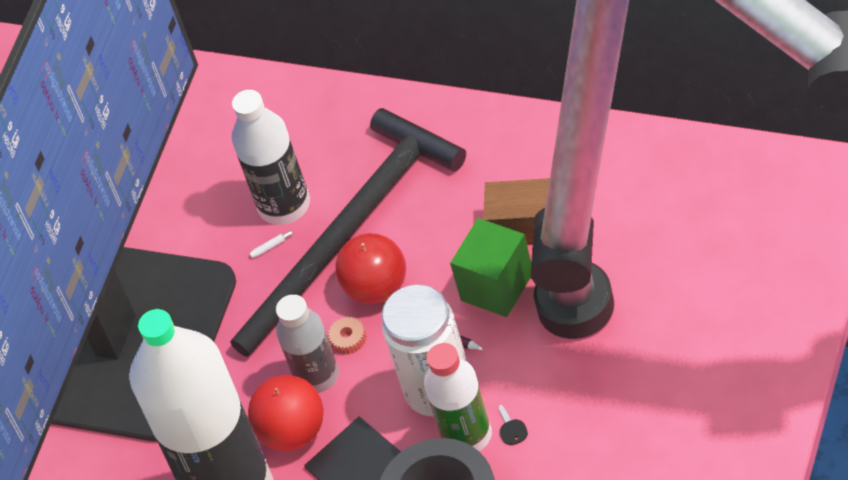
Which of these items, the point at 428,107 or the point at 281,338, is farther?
the point at 428,107

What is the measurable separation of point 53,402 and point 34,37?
37.7cm

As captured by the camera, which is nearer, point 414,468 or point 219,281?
point 414,468

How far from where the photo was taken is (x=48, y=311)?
2.774m

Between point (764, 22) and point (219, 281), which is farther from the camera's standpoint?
point (219, 281)

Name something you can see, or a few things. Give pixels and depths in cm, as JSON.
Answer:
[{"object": "gear", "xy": [345, 329], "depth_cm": 295.1}]

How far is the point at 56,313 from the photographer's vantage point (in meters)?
2.793

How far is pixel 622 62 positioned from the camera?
10.806ft

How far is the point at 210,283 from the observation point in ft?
9.883

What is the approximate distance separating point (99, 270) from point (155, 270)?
16.4cm

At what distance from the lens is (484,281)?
2.895 metres

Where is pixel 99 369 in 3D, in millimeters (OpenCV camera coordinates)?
(-334, 133, 2974)

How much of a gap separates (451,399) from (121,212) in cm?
40.2

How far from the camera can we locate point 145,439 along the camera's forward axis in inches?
115.02

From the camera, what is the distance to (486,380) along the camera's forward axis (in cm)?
289.6

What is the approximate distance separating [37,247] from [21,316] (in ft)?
0.221

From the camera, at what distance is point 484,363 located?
9.542 ft

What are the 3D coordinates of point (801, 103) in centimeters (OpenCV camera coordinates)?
(42.5, -15.4, 325.5)
